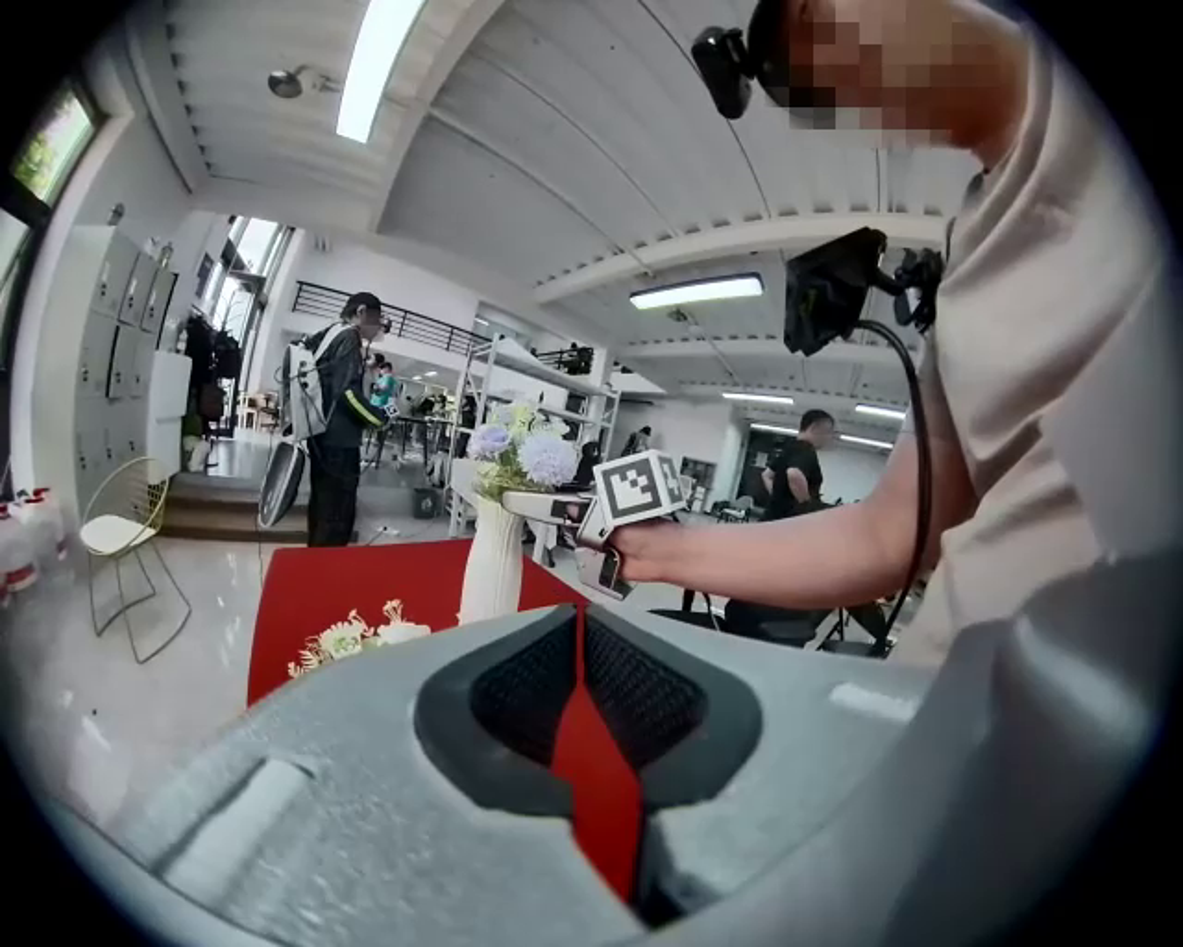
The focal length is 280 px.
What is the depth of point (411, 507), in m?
2.700
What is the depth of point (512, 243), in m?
2.208
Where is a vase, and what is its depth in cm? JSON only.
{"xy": [490, 590], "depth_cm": 38.9}
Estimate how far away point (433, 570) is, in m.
0.566
